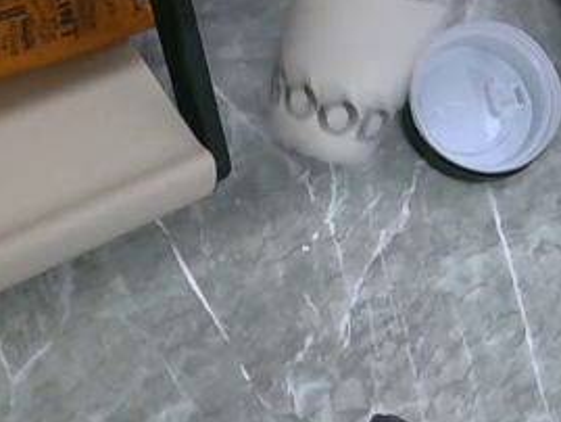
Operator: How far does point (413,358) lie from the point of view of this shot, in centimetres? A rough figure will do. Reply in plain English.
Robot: From the lens, point (413,358) is about 46 centimetres away.
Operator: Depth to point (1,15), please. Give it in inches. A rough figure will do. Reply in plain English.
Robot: Point (1,15) appears at a camera distance of 16 inches.
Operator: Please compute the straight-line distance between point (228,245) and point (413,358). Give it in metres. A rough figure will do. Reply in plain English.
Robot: The distance separating point (228,245) and point (413,358) is roughly 0.12 metres.
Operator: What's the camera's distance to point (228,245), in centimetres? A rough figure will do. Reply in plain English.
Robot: The depth of point (228,245) is 46 centimetres.
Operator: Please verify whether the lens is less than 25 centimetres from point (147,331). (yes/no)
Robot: No
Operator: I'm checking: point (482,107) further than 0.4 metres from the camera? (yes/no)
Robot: Yes
